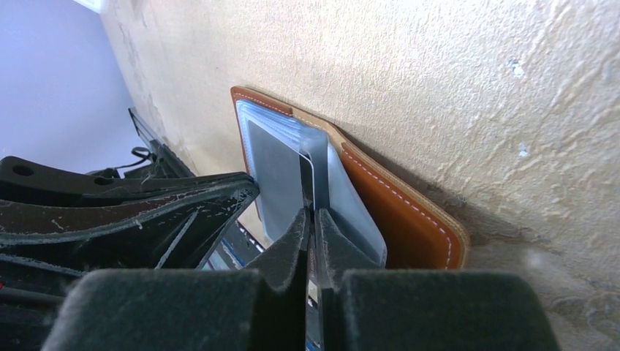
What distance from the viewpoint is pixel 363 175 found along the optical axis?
117 mm

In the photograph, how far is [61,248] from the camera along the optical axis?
14.3cm

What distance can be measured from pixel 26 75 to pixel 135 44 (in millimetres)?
336

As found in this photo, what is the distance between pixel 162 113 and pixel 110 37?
24.9 cm

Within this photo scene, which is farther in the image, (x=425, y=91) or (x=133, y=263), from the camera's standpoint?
(x=133, y=263)

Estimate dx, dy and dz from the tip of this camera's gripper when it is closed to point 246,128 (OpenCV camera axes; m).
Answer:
(-0.038, -0.045, 0.030)

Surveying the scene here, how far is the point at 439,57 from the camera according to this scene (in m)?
0.084

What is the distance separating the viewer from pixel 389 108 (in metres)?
0.105

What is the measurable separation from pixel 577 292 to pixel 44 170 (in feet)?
0.724

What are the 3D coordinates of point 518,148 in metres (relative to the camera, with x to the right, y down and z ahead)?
(0.049, -0.008, 0.077)

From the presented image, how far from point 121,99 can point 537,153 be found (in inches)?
30.32

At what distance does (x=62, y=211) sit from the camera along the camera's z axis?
14.4 centimetres

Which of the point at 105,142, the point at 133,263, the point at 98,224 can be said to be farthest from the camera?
the point at 105,142

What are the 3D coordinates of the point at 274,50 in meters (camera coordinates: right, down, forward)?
(-0.019, -0.060, 0.147)

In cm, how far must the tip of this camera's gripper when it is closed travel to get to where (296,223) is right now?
3.2

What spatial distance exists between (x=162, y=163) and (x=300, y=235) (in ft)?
1.462

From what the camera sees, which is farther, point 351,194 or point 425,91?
point 351,194

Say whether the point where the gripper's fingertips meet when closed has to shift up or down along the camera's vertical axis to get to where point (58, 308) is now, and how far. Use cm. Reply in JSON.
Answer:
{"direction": "down", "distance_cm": 4.3}

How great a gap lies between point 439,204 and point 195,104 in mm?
248

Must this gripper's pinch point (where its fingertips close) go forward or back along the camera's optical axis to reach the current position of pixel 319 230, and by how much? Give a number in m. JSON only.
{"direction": "back", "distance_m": 0.036}

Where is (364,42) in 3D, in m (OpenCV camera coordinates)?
(0.016, -0.045, 0.103)

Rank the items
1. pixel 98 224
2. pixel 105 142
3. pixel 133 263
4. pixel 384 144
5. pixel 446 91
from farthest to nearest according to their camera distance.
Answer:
1. pixel 105 142
2. pixel 133 263
3. pixel 98 224
4. pixel 384 144
5. pixel 446 91

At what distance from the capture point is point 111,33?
20.32 inches

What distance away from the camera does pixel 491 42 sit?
73 millimetres

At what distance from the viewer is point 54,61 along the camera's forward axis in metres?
0.575

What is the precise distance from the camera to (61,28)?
0.563 metres
